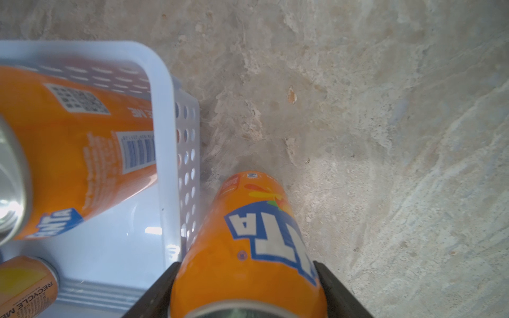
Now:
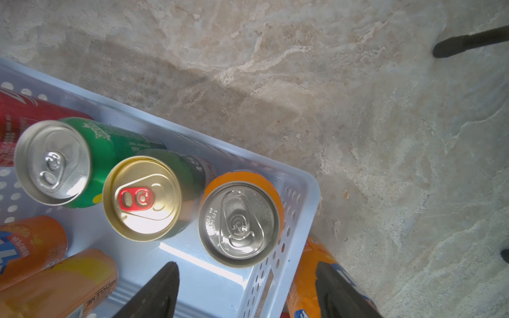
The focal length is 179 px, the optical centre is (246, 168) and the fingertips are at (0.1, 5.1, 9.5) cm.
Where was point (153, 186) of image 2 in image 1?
out of view
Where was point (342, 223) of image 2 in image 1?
[296, 140]
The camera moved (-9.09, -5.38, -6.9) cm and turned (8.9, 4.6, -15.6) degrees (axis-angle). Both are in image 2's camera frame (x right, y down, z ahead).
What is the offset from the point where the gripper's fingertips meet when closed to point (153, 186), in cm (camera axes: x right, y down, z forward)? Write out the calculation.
In image 1: out of view, so can't triangulate
Depth by eye ≈ 12.2 cm
Right of the camera = (x - centre x) * depth / focal length = (153 - 246) * 12.2 / 179 = -6.3 cm
Down from the camera = (y - centre y) * depth / focal length = (186 - 168) * 12.2 / 179 = 1.2 cm
Offset = (right, down, depth) - fingertips = (-6.3, 1.2, 12.2) - (0.1, 5.1, 9.5) = (-6.4, -3.9, 2.7) cm
Would closing now pinch that exact spot? no
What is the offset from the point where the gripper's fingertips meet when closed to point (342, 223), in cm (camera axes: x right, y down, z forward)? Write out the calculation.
In image 1: (296, 140)
Lens distortion: small
Without the rotation = (296, 140) rotated by (-8.9, -4.6, 15.6) degrees = (282, 180)
Parallax in x = 282 - 342 = -60 px
Pixels from centre = 282 - 246 = 36 px
Depth = (focal length * move right - pixels from centre * move ahead) / parallax = (179 * (-9.09) - 36 * (-6.9)) / (-60) = (-1627.11 - (-248.4)) / (-60) = -1378.71 / (-60) = 23.0 cm
Right of the camera ≈ 12.3 cm
Down from the camera ≈ 6.6 cm
Offset = (right, down, depth) - fingertips = (12.3, 6.6, 23.0) - (0.1, 5.1, 9.5) = (12.2, 1.5, 13.5) cm
Would closing now pinch that exact spot? no
